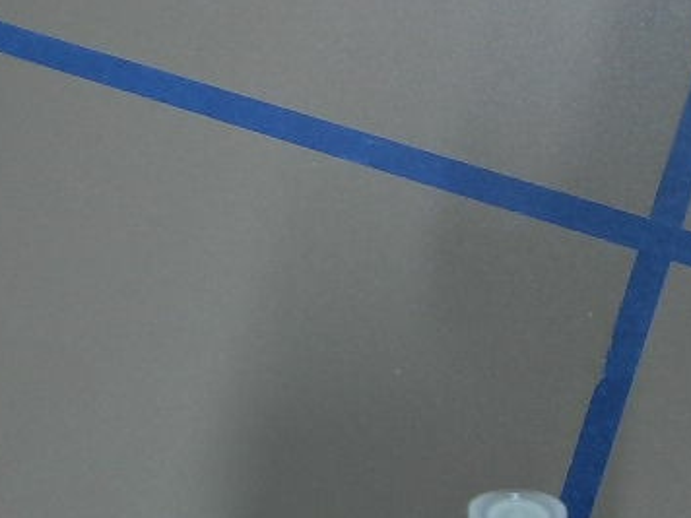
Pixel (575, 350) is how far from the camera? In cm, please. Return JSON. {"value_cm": 26.6}
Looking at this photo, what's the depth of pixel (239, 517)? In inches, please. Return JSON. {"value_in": 11.4}
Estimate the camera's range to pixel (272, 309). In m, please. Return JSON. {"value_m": 0.288}
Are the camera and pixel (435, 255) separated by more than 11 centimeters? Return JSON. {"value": true}
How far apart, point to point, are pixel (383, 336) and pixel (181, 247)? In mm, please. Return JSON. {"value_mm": 72}
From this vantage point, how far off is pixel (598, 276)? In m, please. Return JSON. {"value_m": 0.265}
